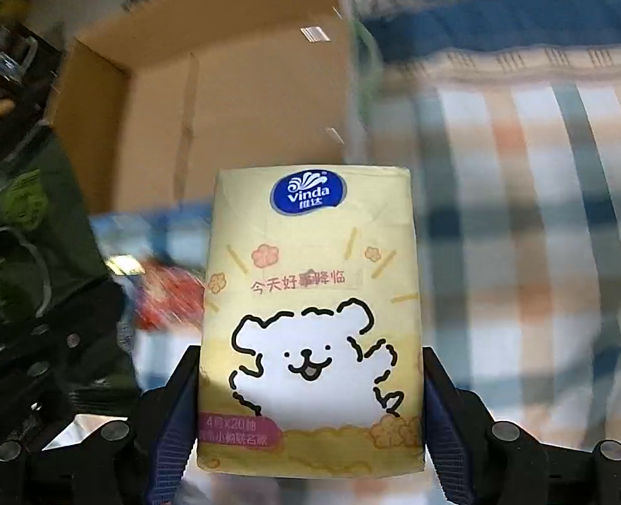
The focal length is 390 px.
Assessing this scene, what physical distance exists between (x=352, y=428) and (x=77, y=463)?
6.3cm

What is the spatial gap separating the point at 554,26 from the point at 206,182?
0.40m

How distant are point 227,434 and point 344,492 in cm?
25.8

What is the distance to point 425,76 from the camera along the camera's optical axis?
0.33 m

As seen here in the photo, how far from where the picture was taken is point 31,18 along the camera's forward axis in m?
2.24

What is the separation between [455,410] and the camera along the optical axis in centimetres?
7.9

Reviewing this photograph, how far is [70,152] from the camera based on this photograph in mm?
391

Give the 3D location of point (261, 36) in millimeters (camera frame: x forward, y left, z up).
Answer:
(396, 56, 248)

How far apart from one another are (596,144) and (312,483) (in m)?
0.39

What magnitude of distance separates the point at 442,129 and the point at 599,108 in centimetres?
16.0

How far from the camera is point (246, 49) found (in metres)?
0.40

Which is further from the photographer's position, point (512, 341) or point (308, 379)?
point (512, 341)

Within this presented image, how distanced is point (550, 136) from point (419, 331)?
0.945 feet

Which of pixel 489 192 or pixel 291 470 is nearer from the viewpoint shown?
pixel 291 470

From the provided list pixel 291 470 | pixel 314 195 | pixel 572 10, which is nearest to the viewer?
pixel 291 470

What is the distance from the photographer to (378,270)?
0.10m

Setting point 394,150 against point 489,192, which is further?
point 394,150

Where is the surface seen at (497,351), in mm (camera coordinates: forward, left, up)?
(272, -146, -77)

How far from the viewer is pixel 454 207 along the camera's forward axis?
30.2 cm

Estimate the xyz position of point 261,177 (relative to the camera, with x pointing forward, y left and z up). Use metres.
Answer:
(0.114, 0.014, 0.022)

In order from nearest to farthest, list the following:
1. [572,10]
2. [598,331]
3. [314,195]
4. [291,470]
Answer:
[291,470] → [314,195] → [598,331] → [572,10]

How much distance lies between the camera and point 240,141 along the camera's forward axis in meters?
0.38

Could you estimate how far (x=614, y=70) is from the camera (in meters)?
0.26
